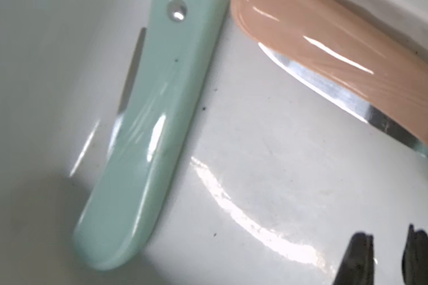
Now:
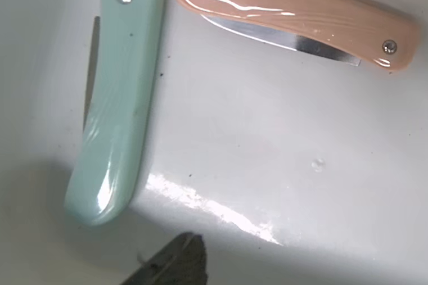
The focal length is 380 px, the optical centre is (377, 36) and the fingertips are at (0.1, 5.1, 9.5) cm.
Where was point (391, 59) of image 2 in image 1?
out of view
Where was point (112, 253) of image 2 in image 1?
out of view
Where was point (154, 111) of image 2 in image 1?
[187, 151]
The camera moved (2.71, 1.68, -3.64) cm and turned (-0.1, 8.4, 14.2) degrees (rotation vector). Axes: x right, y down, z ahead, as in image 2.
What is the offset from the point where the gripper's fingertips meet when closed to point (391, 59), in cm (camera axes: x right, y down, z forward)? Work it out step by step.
Match in image 1: out of view, so can't triangulate
Depth ≈ 15.5 cm
Right of the camera = (x − centre x) × depth / focal length = (391 − 377) × 15.5 / 380 = 0.6 cm
Down from the camera = (y − centre y) × depth / focal length = (59 − 36) × 15.5 / 380 = 0.9 cm
From the fingertips = (right, down, depth) − fingertips = (0.6, 0.9, 15.5) − (0.1, 5.1, 9.5) = (0.5, -4.2, 6.0) cm
Between the fingers? no
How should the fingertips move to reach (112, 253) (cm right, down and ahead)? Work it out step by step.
Match in image 1: out of view, so can't triangulate
Depth ≈ 15.2 cm
Right of the camera ≈ -10.6 cm
Down from the camera ≈ 8.1 cm
From the fingertips = (right, down, depth) − fingertips = (-10.6, 8.1, 15.2) − (0.1, 5.1, 9.5) = (-10.7, 3.0, 5.7) cm
Between the fingers? no
